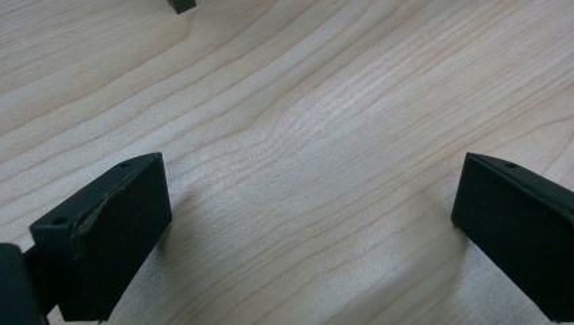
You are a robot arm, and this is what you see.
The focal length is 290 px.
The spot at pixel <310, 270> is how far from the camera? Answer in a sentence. Its depth is about 4.7 in.
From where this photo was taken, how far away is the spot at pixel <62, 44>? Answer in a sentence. It's 6.7 in away.
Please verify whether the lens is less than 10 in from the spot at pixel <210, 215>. Yes
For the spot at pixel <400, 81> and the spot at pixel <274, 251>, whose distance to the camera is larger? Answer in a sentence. The more distant is the spot at pixel <400, 81>.
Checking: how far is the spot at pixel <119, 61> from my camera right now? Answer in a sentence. It's 6.5 in away.
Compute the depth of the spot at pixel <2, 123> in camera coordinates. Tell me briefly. Estimated at 5.9 in.
